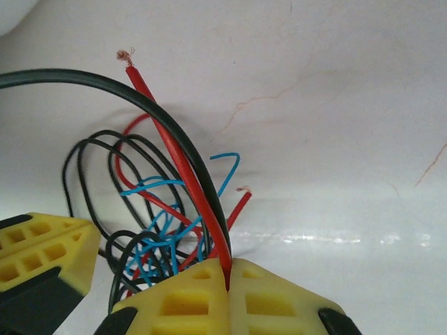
Kindly provide the distance between the spot at column 429, row 309 and the spot at column 120, row 213.
(a) 35.2 centimetres
(b) 20.7 centimetres
Answer: b
Is distance camera to the spot at column 133, row 49 smaller than 30 centimetres?
(a) Yes
(b) No
Answer: a
How big is the depth gap between the spot at column 120, row 213 and the spot at column 306, row 124?
(a) 5.7 centimetres
(b) 2.9 centimetres
(c) 1.5 centimetres
(d) 0.7 centimetres
Answer: a
